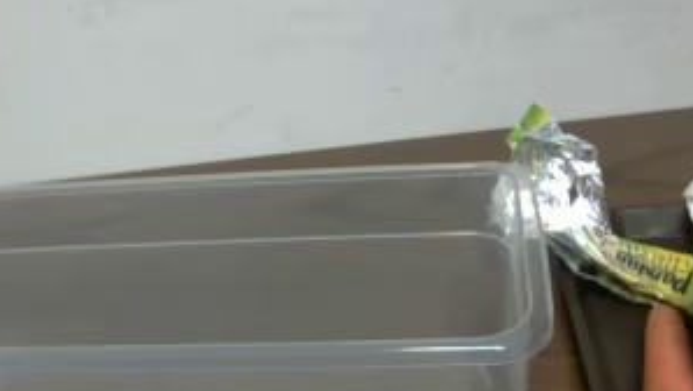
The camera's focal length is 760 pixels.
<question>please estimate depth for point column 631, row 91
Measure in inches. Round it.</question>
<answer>24</answer>
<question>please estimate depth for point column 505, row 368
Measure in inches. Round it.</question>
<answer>9</answer>
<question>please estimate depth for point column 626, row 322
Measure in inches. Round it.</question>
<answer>15</answer>
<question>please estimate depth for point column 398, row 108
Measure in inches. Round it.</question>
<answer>24</answer>
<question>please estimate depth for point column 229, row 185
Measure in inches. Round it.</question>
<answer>14</answer>
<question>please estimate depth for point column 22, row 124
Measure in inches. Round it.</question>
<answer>24</answer>
